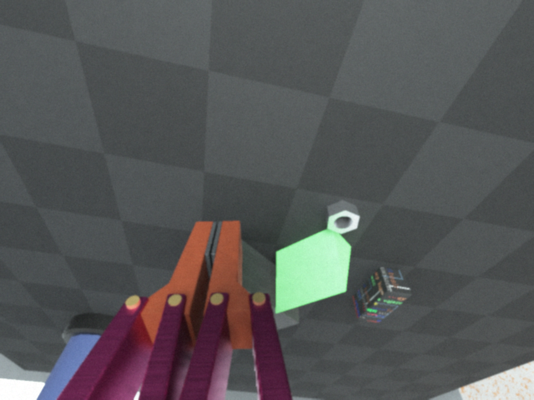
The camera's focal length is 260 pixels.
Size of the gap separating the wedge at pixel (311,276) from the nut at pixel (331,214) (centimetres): 0.5 cm
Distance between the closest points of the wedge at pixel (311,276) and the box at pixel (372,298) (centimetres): 3.8 cm
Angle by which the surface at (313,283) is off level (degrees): 90 deg
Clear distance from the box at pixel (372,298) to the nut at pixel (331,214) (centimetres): 6.6 cm
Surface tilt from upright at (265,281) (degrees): 0 deg
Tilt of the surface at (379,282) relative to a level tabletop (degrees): 90 deg
